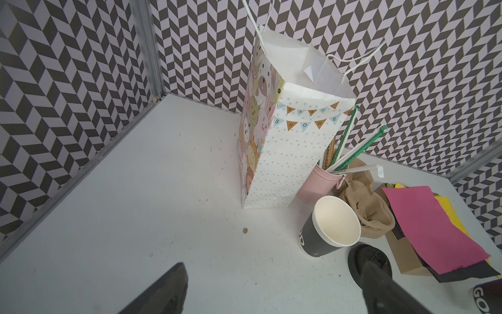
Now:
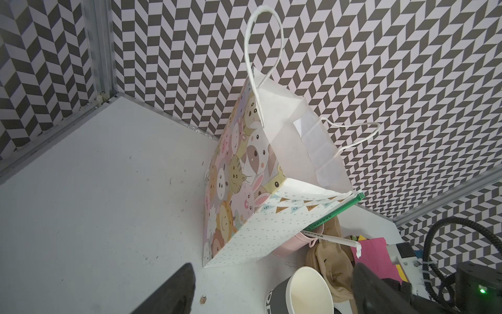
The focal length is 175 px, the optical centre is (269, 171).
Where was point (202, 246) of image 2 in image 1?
[240, 192]
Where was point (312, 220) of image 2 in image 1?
[326, 142]
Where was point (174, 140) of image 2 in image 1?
[210, 119]
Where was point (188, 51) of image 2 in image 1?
[211, 40]
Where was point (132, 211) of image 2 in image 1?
[186, 169]
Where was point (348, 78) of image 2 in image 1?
[361, 20]
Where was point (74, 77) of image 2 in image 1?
[137, 84]
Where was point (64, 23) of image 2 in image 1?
[126, 42]
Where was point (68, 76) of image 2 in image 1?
[133, 83]
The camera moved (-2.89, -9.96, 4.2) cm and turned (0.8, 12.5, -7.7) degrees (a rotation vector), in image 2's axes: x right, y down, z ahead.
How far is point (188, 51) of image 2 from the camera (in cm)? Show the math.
Match in image 1: (211, 40)
Lens distortion: small, but non-square pixels can throw off triangulation
Depth by eye: about 41.6 cm
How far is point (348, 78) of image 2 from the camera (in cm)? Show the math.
Match in image 1: (361, 20)
Lens distortion: small, but non-square pixels can throw off triangulation
Depth by eye: about 44.7 cm
